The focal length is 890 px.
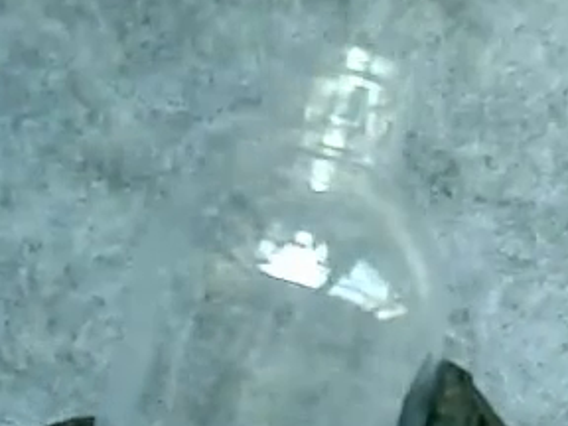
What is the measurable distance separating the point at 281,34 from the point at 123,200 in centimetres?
3.9

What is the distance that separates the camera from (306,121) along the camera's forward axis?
6.04 inches

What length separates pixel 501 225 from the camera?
16.2 centimetres

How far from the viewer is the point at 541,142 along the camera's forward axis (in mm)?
161

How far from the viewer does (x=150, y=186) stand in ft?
0.499

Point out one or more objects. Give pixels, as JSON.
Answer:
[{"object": "clear bottle", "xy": [283, 369]}]

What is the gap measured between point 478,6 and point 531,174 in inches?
1.23

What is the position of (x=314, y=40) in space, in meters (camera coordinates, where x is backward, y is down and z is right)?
(-0.153, -0.029, 0.005)

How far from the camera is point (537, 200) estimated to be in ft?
0.533

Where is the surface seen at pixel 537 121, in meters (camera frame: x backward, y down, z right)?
(-0.161, -0.016, 0.045)

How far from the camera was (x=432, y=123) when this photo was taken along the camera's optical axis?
0.518 feet

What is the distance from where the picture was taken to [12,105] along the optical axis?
147mm

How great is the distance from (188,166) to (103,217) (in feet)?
0.056

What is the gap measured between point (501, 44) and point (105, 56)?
0.069 m

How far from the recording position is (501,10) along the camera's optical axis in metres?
0.157
